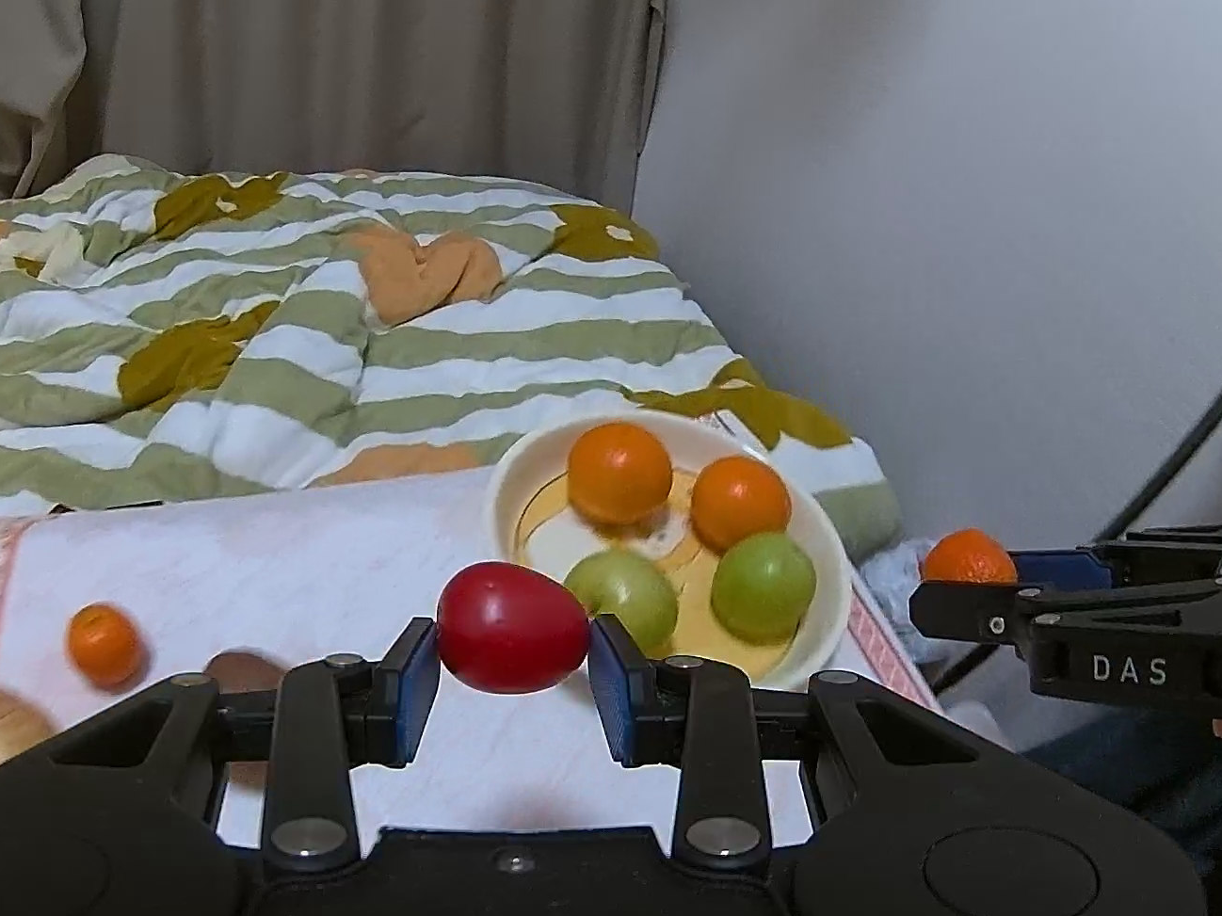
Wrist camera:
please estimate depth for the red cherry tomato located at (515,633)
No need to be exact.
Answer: approx. 14 cm
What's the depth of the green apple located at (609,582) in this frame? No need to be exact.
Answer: approx. 30 cm
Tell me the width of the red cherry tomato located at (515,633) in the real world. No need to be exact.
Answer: approx. 3 cm
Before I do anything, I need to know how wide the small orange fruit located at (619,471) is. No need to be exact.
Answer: approx. 6 cm
